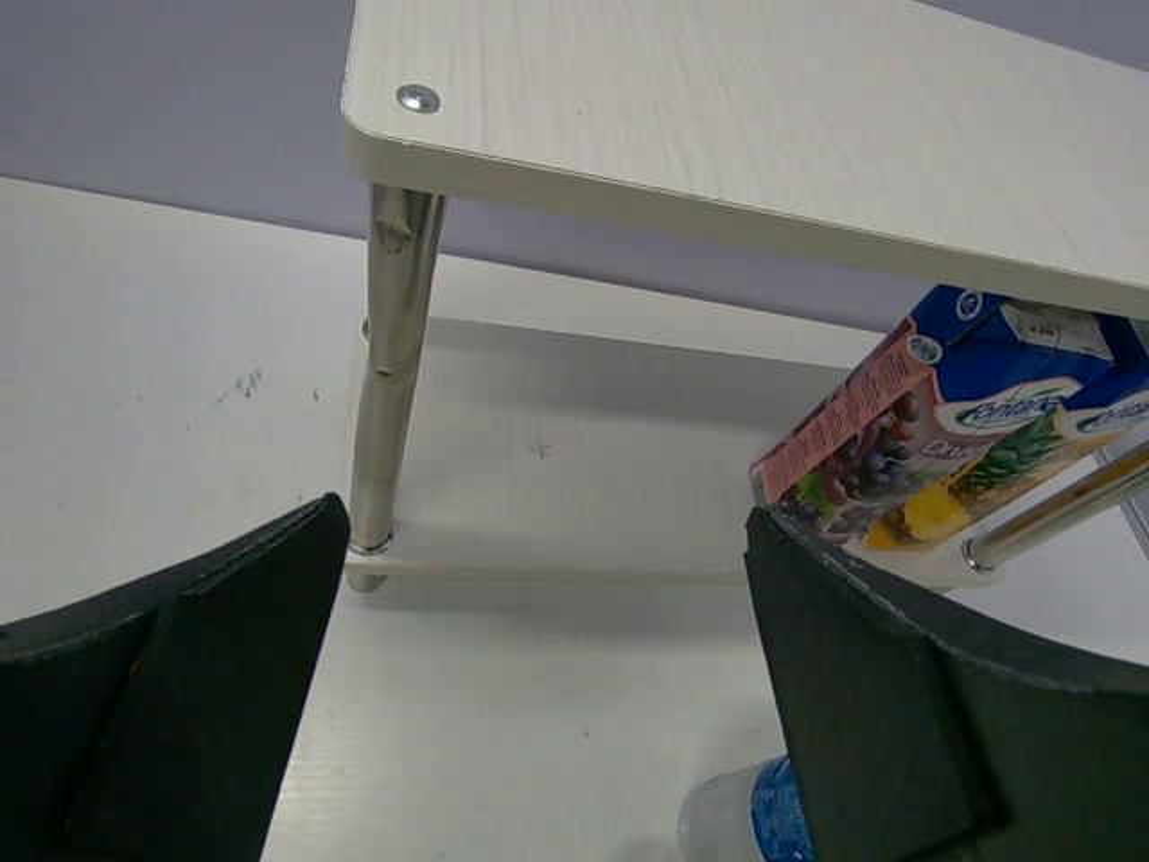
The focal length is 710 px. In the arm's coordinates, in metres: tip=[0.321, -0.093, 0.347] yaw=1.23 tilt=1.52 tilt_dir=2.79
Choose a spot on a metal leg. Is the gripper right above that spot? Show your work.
Metal leg: at (404, 216)
Where the gripper would land: (394, 789)
Gap right in the picture ≈ -0.044 m
Gap up in the picture ≈ 0.110 m
Picture right, in the arm's axes = (cos(yaw), sin(yaw)) = (cos(1.23), sin(1.23)) = (0.334, 0.942)
Picture up, in the arm's axes = (-sin(yaw), cos(yaw)) = (-0.942, 0.334)
Move = gap right × picture right + gap up × picture up = -0.044 × (0.334, 0.942) + 0.110 × (-0.942, 0.334) = (-0.118, -0.005) m
Target = tip + move = (0.321, -0.093) + (-0.118, -0.005) = (0.203, -0.098) m
Length of the move = √((-0.118)² + (-0.005)²) = 0.118 m
Lined up (within 0.02 m)? 0.118 ≥ 0.02, so no
